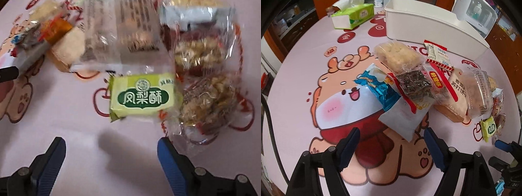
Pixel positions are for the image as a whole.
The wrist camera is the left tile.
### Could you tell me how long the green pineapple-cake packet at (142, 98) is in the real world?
I make the green pineapple-cake packet at (142, 98) about 5.8 cm.

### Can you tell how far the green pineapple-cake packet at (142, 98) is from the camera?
13.6 cm, roughly.

